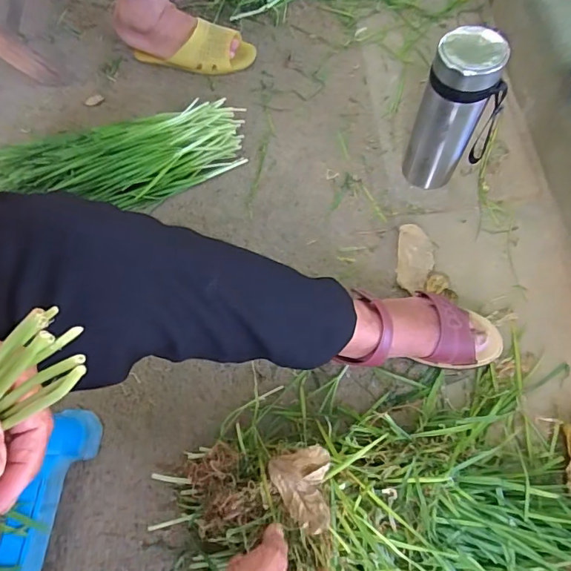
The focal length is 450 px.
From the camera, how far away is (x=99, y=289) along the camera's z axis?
29.9 cm

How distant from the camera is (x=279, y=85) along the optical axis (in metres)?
0.853

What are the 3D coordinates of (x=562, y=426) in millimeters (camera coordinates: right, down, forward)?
(354, 181, 581)

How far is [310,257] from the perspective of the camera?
717 millimetres

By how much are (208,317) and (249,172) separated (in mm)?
473

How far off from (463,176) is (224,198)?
399 mm

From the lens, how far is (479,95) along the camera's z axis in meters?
0.564

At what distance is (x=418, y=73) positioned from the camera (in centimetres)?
84.2

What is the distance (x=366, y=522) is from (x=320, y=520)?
2.27 inches

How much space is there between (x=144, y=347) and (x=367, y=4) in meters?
0.909

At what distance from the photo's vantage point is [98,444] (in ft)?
2.048

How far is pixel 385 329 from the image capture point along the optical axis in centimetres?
56.6

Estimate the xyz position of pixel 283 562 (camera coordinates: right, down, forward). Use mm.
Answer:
(-2, 239, 391)

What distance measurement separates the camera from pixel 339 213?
2.426ft

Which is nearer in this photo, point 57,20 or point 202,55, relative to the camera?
point 202,55

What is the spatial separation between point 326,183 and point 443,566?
0.559 metres

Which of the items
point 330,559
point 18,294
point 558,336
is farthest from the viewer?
point 558,336

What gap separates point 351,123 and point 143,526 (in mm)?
711

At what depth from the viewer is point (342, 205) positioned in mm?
746

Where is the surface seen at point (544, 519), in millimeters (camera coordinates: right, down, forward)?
(290, 262, 509)

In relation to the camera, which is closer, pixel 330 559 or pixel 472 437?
pixel 330 559

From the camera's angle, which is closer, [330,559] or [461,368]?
[330,559]

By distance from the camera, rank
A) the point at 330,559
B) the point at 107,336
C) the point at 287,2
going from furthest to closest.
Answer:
the point at 287,2 → the point at 330,559 → the point at 107,336
